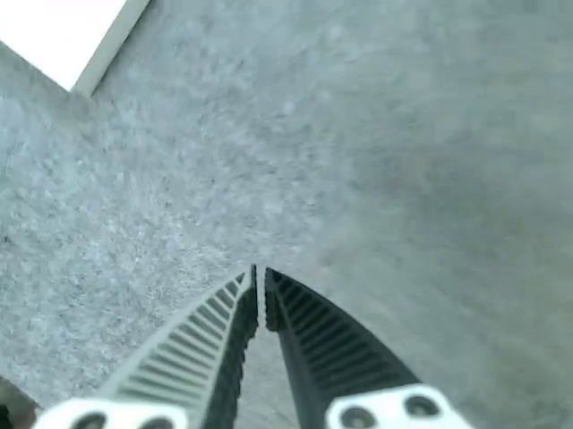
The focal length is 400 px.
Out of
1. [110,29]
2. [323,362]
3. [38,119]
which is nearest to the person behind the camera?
[323,362]

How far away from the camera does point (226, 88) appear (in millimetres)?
219

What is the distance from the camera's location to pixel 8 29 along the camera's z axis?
204 millimetres

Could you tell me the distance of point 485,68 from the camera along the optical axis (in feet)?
0.70

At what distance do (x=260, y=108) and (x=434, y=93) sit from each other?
0.09 m

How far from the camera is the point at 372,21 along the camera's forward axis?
0.21m

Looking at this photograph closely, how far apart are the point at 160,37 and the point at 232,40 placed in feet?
0.12

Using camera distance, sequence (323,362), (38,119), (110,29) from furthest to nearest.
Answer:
(38,119), (110,29), (323,362)

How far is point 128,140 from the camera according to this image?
226 mm

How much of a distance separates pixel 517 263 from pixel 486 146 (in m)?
0.07

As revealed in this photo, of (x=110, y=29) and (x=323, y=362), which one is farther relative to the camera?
(x=110, y=29)

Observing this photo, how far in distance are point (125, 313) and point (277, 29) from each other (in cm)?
18.6

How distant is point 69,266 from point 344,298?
0.17m

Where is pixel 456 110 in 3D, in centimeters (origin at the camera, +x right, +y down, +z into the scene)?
(9.2, -5.6, 21.8)

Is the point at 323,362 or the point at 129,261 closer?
the point at 323,362

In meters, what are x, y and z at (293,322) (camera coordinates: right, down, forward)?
(0.002, 0.026, 0.099)

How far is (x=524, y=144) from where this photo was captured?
0.22 metres

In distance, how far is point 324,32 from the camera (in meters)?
0.21

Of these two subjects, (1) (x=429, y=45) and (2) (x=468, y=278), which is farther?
(2) (x=468, y=278)

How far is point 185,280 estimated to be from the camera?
0.24m

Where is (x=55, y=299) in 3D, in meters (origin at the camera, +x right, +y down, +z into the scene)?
(-0.140, 0.052, 0.246)

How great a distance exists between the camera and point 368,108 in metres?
0.22

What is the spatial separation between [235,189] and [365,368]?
161 millimetres
